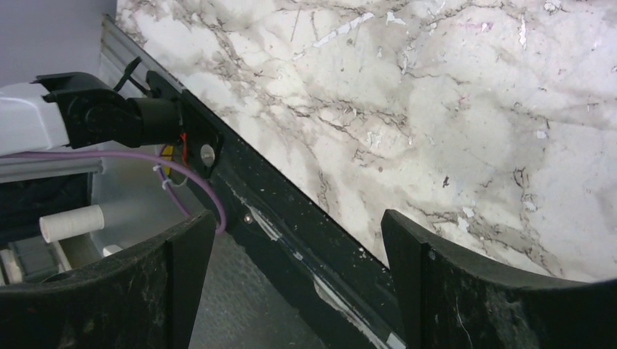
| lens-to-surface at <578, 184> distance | 184 millimetres |
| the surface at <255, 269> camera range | 392 millimetres |
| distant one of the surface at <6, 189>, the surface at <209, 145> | the surface at <6, 189> |
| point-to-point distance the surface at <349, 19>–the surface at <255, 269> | 296 millimetres |
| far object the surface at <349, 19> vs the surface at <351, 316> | the surface at <351, 316> |
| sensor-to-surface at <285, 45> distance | 308 millimetres |
